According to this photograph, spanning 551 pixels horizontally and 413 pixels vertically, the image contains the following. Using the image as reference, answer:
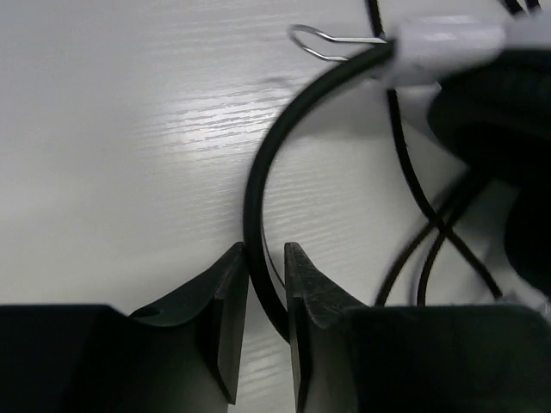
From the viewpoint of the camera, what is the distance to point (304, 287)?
0.092m

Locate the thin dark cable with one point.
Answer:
(405, 171)

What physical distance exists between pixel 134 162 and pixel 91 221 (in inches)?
1.24

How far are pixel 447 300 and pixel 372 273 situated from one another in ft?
0.148

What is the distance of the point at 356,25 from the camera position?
0.544 feet

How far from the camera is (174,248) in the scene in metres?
0.150

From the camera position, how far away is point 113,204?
5.74 inches

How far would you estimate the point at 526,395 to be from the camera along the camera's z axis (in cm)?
2.9

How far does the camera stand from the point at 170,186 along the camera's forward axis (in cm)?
15.0

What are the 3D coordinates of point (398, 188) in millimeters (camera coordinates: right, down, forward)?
(61, -12, 170)

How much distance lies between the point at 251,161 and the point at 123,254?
70 mm

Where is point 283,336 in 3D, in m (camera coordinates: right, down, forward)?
(0.002, 0.054, 0.144)

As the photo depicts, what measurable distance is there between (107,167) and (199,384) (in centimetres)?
10.8

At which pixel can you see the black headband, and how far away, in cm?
(257, 171), 14.4 cm

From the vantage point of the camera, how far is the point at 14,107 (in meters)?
0.139

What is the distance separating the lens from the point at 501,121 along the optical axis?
0.397 feet

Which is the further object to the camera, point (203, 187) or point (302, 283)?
point (203, 187)

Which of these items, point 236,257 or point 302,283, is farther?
point 236,257

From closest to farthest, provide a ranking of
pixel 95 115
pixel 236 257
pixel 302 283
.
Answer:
pixel 302 283 < pixel 236 257 < pixel 95 115
